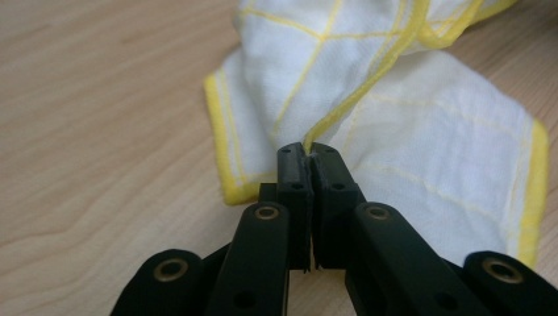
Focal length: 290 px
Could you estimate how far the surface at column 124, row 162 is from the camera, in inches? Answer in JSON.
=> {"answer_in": 5.9}
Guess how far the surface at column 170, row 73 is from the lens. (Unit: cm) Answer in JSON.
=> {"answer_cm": 17.9}
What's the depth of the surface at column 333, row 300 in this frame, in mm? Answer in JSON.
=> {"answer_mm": 114}
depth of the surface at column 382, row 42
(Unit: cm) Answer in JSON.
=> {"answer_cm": 13.2}
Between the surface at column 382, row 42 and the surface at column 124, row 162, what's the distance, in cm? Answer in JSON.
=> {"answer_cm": 14.2}
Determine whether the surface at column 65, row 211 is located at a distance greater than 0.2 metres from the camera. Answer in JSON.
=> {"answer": false}
